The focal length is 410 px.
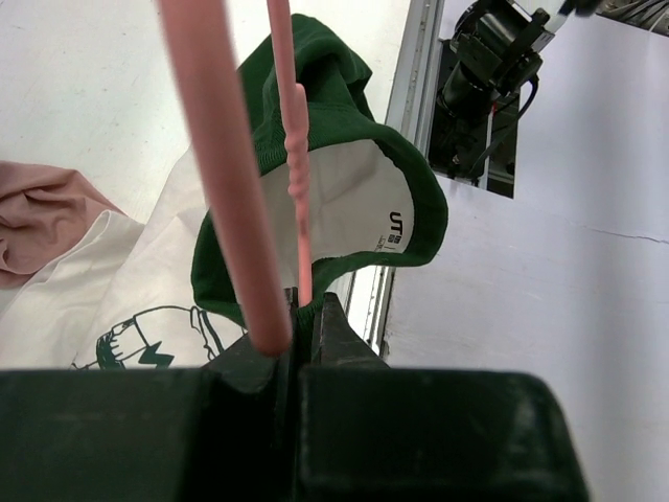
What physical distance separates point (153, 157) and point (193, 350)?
22.6cm

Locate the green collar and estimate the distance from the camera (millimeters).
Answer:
(350, 115), 175 millimeters

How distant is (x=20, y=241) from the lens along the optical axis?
0.37m

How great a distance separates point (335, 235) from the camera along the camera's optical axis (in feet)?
0.67

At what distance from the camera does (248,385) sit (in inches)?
2.65

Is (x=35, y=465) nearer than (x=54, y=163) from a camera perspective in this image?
Yes

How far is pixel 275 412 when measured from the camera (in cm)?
7.2

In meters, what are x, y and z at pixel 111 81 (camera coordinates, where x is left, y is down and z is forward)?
(0.242, -0.196, 0.457)

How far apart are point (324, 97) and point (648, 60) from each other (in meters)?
0.67

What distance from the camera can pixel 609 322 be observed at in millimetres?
453

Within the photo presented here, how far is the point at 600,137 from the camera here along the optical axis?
0.54 metres

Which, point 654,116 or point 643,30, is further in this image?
point 643,30

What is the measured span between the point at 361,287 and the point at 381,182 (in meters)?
0.23

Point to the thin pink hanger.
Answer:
[302,225]

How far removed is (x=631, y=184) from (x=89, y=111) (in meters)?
0.66

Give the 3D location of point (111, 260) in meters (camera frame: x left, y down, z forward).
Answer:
(0.207, 0.006, 0.391)

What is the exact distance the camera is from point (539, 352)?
1.402ft

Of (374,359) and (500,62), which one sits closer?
(374,359)

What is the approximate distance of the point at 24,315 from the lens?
0.36 m
